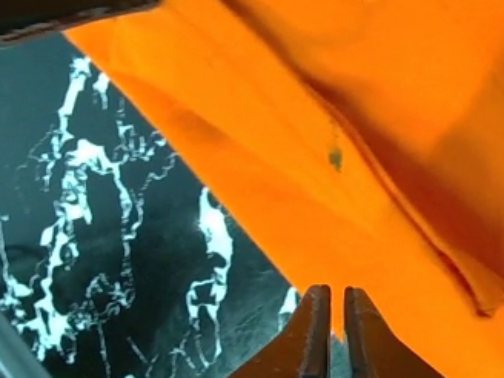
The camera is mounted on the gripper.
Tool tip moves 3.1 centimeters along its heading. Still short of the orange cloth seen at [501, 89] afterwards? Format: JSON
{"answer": true}

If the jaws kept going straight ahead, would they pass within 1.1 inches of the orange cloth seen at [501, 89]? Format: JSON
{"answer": false}

